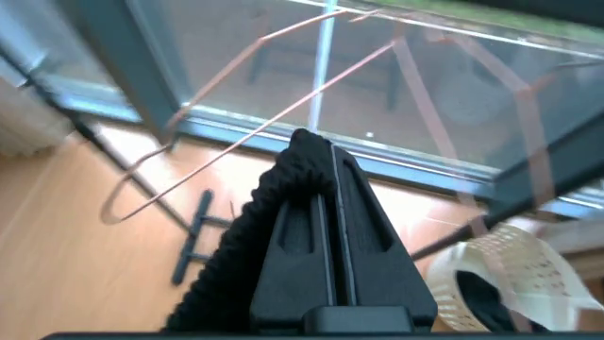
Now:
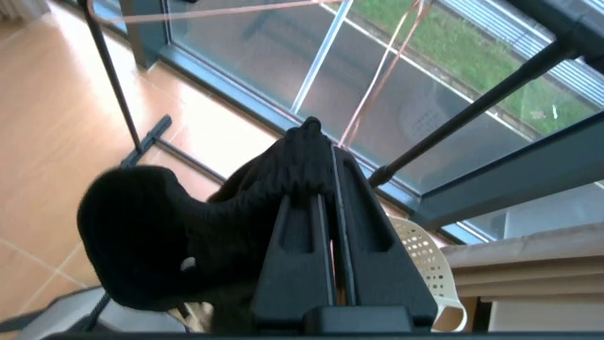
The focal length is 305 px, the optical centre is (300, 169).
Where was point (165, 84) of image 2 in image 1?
[194, 158]
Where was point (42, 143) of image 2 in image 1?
[105, 258]
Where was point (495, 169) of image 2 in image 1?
[583, 132]
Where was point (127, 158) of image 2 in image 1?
[184, 244]
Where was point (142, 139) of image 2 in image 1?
[190, 222]
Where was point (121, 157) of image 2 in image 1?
[178, 247]
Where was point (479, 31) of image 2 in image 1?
out of view
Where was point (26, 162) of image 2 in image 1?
[98, 283]
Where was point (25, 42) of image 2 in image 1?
[60, 167]
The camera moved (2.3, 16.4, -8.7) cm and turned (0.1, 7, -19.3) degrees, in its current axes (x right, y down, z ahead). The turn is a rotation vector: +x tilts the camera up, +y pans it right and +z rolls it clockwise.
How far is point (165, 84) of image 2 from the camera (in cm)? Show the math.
Match in image 1: (194, 158)
Lens distortion: small
Corrected for the turn = (194, 158) rotated by (-0.1, -7, 19.3) degrees = (161, 115)
Shift in y = 115 − 84 = 31 px
Pixels from centre = 115 − 169 = -54 px
Depth = (focal length × move down − pixels from centre × move ahead) ÷ shift = (305 × 16.4 − (-54) × (-8.7)) ÷ 31 = (5002 − 469.8) ÷ 31 = 4532.2 ÷ 31 = 146.2 cm
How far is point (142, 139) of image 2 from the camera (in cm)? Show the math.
Match in image 1: (190, 222)
Lens distortion: small
Corrected for the turn = (190, 222) rotated by (-0.1, -7, 19.3) degrees = (134, 178)
Shift in y = 178 − 139 = 39 px
Pixels from centre = 178 − 169 = 9 px
Depth = (focal length × move down − pixels from centre × move ahead) ÷ shift = (305 × 16.4 − 9 × (-8.7)) ÷ 39 = (5002 − (-78.3)) ÷ 39 = 5080.3 ÷ 39 = 130.3 cm
